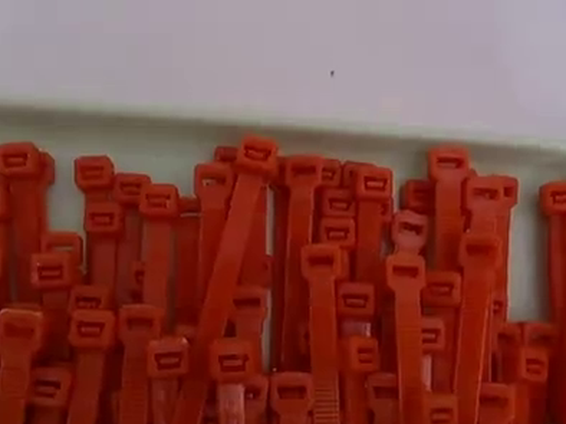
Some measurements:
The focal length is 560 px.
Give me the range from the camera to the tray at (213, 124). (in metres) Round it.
0.15 m from the camera.

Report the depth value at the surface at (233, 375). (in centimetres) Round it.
Its depth is about 11 cm.

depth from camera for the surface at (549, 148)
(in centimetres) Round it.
I'd say 16 cm.

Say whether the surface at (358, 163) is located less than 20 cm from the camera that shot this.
yep

